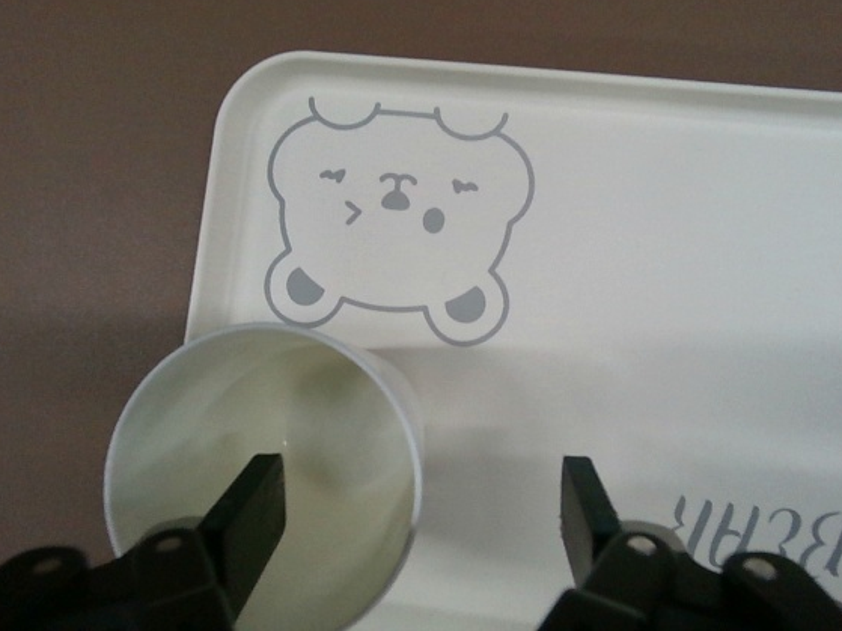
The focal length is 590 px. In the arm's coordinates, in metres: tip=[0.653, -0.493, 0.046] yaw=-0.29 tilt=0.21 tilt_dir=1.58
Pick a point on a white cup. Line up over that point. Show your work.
White cup: pixel (244, 390)
Where the gripper would land: (421, 496)
Offset right in the image ≈ -0.055 m
Offset up in the image ≈ 0.030 m
Image right, in the arm's axes = (cos(yaw), sin(yaw)) = (cos(-0.29), sin(-0.29)) = (0.958, -0.286)
Image up, in the arm's axes = (-sin(yaw), cos(yaw)) = (0.286, 0.958)
Move = offset right * image right + offset up * image up = -0.055 * (0.958, -0.286) + 0.030 * (0.286, 0.958) = (-0.044, 0.044) m
New position = tip + move = (0.653, -0.493) + (-0.044, 0.044) = (0.609, -0.449) m
Distance to move = sqrt((-0.044)^2 + 0.044^2) = 0.062 m
Lined up before moving (within 0.02 m)? 0.062 >= 0.02, so no
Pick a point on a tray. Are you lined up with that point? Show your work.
Tray: pixel (669, 280)
Where the gripper would land: (421, 496)
Offset right in the image ≈ 0.087 m
Offset up in the image ≈ 0.065 m
Image right, in the arm's axes = (cos(yaw), sin(yaw)) = (cos(-0.29), sin(-0.29)) = (0.958, -0.286)
Image up, in the arm's axes = (-sin(yaw), cos(yaw)) = (0.286, 0.958)
Move = offset right * image right + offset up * image up = 0.087 * (0.958, -0.286) + 0.065 * (0.286, 0.958) = (0.102, 0.037) m
New position = tip + move = (0.653, -0.493) + (0.102, 0.037) = (0.755, -0.456) m
Distance to move = sqrt(0.102^2 + 0.037^2) = 0.109 m
Lined up (within 0.02 m)? 0.109 >= 0.02, so no
